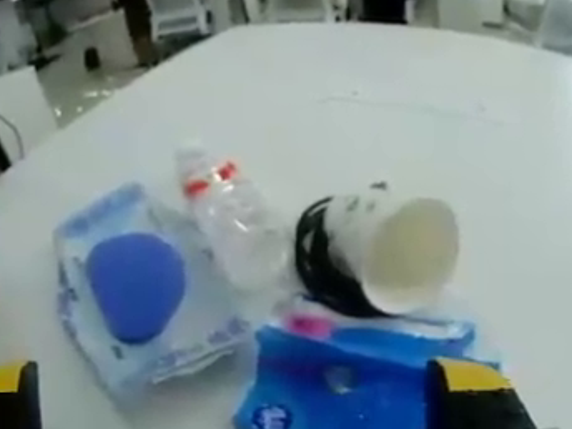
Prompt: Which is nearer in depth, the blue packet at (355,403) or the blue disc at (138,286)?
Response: the blue packet

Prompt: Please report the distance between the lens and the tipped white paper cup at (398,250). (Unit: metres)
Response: 0.193 m

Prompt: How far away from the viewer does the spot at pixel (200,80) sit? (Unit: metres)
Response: 0.640 m

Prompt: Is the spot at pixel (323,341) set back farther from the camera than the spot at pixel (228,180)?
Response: no

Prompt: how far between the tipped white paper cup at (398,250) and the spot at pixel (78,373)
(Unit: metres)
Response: 0.226 m

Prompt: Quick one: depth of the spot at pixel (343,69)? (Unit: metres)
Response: 0.605 m

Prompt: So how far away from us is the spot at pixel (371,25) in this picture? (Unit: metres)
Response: 0.905 m

